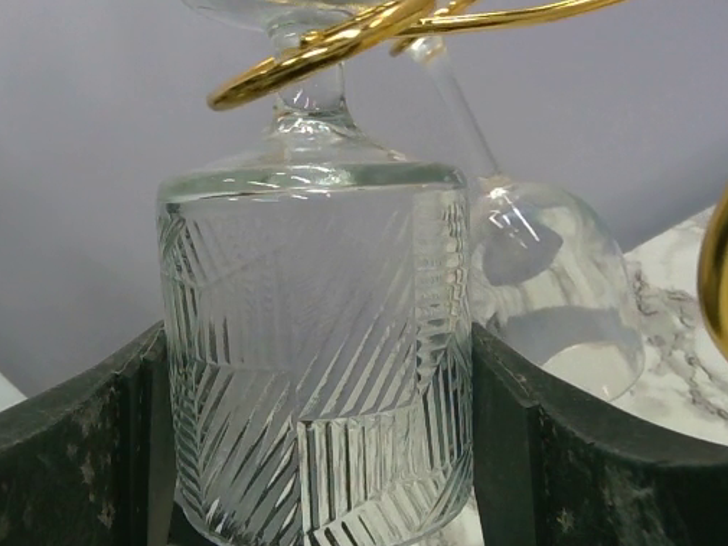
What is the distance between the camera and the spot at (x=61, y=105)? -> I'd estimate 49.4 cm.
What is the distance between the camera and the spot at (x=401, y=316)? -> I'd estimate 10.6 cm.
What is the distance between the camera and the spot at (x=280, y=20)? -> I'd estimate 11.6 cm.
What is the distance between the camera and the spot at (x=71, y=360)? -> I'd estimate 56.8 cm.
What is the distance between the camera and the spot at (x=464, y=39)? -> I'd estimate 55.9 cm.
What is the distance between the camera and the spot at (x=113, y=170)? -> I'd estimate 52.1 cm.
